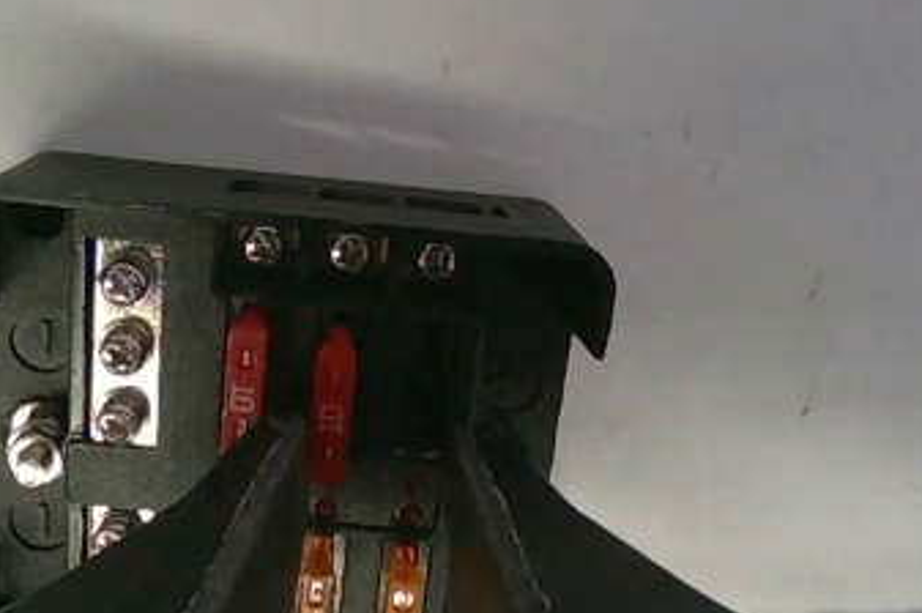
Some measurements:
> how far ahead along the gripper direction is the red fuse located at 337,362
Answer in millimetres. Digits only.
7
